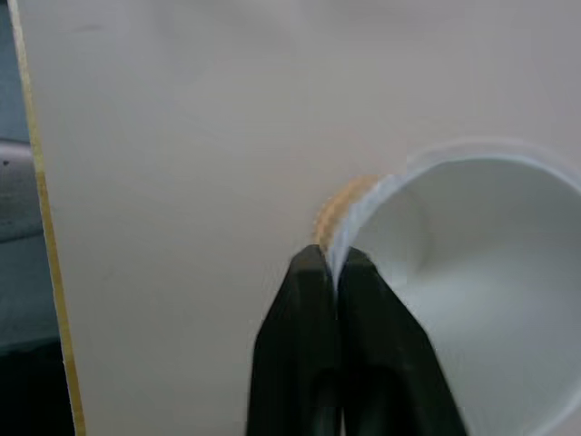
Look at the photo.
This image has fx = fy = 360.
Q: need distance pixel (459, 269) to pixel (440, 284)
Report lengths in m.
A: Around 0.009 m.
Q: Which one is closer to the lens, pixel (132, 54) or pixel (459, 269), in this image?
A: Pixel (459, 269).
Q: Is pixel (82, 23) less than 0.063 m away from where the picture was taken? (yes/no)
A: No.
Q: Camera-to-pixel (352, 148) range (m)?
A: Around 0.170 m.
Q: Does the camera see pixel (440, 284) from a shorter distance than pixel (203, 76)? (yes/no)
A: Yes.
